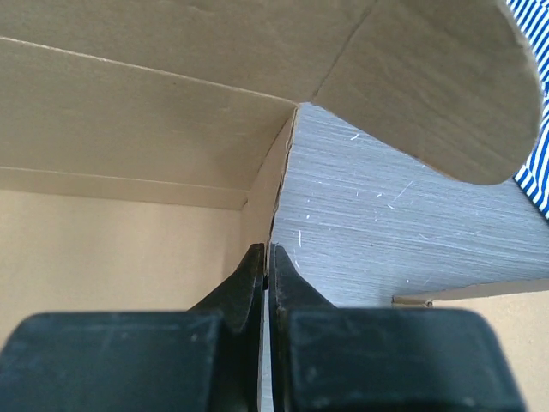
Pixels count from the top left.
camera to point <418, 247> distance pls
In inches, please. 14.4 in
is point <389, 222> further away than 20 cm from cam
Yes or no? yes
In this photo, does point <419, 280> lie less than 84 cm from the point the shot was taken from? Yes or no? yes
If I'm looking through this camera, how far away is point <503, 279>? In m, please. 0.371 m
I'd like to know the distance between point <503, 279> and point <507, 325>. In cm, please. 9.9 cm
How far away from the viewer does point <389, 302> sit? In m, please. 0.344 m
